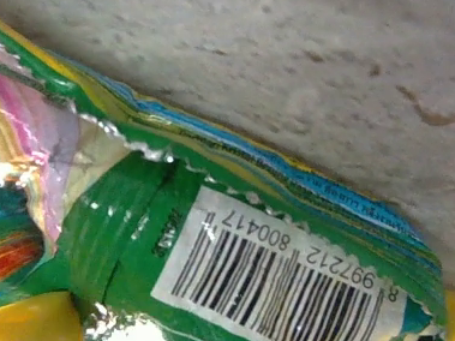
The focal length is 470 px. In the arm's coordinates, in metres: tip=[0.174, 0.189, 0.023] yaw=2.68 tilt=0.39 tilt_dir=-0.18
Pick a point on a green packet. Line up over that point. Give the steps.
Green packet: at (244, 288)
Where the gripper would land: (238, 311)
Error right in the image ≈ 0.005 m
Error up in the image ≈ 0.020 m
Image right, in the arm's axes = (cos(yaw), sin(yaw)) = (cos(2.68), sin(2.68)) = (-0.895, 0.445)
Image up, in the arm's axes = (-sin(yaw), cos(yaw)) = (-0.445, -0.895)
Move = error right × image right + error up × image up = 0.005 × (-0.895, 0.445) + 0.020 × (-0.445, -0.895) = (-0.013, -0.016) m
New position = tip + move = (0.174, 0.189) + (-0.013, -0.016) = (0.161, 0.173) m
Distance to move = √((-0.013)² + (-0.016)²) = 0.021 m
Lined up before the move (within 0.02 m)? 0.021 ≥ 0.02, so no
